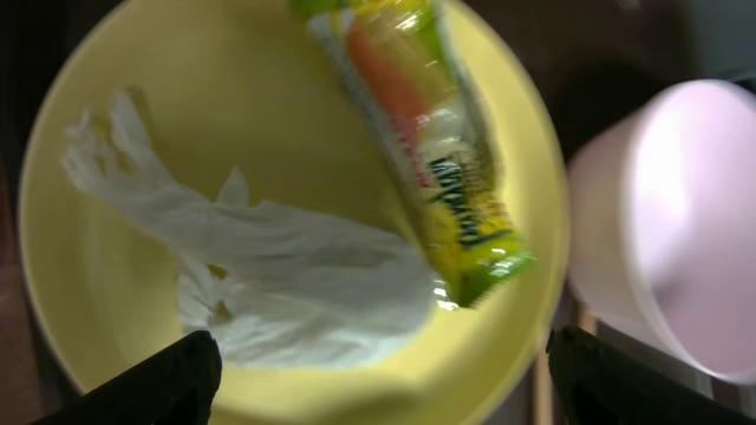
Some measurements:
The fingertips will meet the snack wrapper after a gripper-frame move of 0.1cm right, 6.9cm up and 8.4cm forward.
